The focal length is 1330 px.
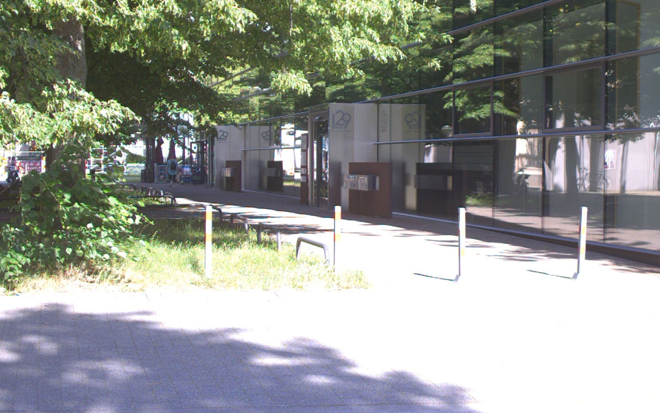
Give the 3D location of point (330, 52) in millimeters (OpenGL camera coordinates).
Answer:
(7, 1981, -17256)

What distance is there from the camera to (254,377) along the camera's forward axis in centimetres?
1016

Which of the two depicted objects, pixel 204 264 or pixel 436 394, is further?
pixel 204 264

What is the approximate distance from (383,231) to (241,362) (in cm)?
1447

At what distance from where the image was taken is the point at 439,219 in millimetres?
28579

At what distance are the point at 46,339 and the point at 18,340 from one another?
24 cm

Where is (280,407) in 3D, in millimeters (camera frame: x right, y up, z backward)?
(-340, -1377, -9173)

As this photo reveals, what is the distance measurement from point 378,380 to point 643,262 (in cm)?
945

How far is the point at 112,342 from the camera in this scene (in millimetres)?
11541

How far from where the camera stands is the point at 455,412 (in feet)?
30.3

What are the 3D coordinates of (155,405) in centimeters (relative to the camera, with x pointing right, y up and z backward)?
(-120, -135, -911)

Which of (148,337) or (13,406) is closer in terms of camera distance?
(13,406)

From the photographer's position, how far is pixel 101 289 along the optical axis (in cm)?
1478

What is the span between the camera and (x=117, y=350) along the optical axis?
11.1 metres

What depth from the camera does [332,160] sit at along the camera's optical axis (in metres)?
35.1

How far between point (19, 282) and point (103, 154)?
8.74 feet

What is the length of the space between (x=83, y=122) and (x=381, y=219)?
16.4 m

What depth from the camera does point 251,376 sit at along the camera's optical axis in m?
10.2

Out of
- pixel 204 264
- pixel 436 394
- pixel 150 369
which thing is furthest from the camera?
pixel 204 264

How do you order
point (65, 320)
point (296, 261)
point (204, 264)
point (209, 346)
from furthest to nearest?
point (296, 261), point (204, 264), point (65, 320), point (209, 346)

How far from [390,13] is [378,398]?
8090mm

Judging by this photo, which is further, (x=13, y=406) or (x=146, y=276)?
(x=146, y=276)

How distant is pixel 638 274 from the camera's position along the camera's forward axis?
17.3m
